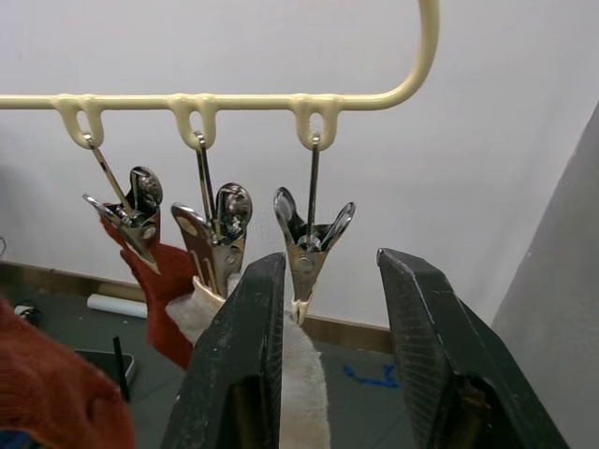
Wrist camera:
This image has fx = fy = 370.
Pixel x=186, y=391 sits 6.0 centimeters from the camera.
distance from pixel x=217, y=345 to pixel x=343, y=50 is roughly 79.3 centimeters
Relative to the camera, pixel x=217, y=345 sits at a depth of 6.6 centimeters.
